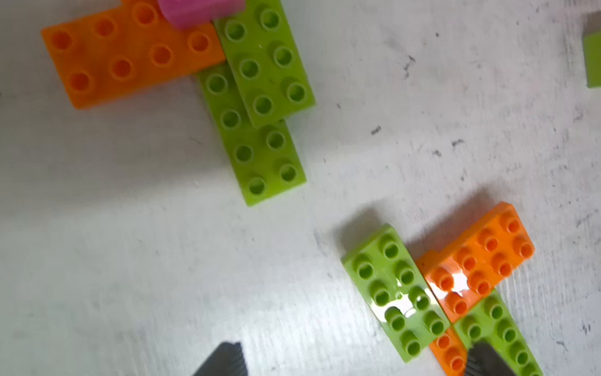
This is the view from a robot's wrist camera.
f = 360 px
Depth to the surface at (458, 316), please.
19.2 centimeters
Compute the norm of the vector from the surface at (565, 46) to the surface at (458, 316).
16.7 centimeters
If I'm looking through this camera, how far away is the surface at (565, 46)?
19.6 centimeters
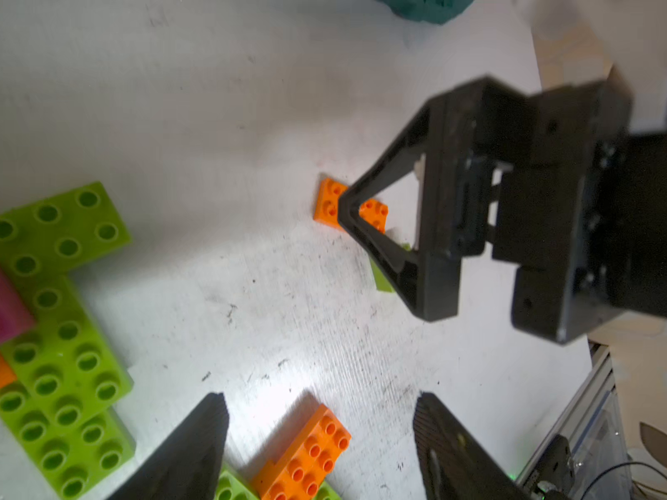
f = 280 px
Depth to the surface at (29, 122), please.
13.2 centimeters
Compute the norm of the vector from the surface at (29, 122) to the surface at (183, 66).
8.4 centimeters
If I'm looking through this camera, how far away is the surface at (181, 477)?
6.5 centimeters
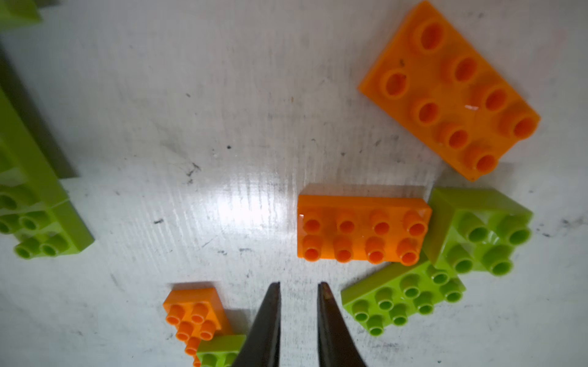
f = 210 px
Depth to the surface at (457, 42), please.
7.2 centimeters
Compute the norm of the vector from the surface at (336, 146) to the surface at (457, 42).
5.6 centimeters
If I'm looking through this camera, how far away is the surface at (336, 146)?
10.3 centimeters
